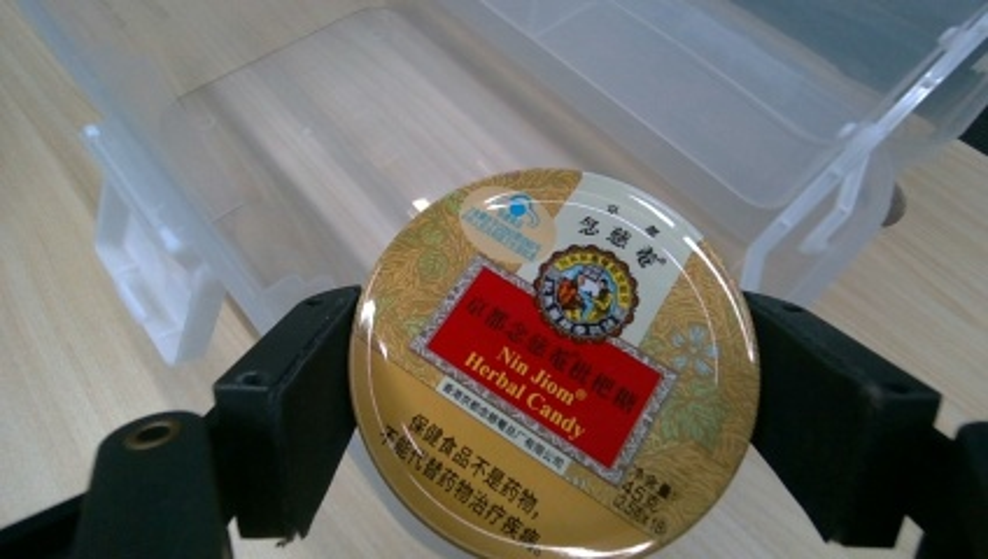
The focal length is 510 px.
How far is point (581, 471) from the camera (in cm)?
7.5
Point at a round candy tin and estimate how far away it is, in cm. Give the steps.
Pixel: (553, 355)
Endpoints: (353, 363), (756, 363)
Span in pixels = 756 − 353 = 403 px
Real span ≈ 6.3 cm
Distance = focal length × real span ÷ span in pixels = 510 × 6.3 ÷ 403 = 8.0 cm
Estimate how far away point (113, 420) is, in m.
0.217
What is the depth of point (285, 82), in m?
0.312
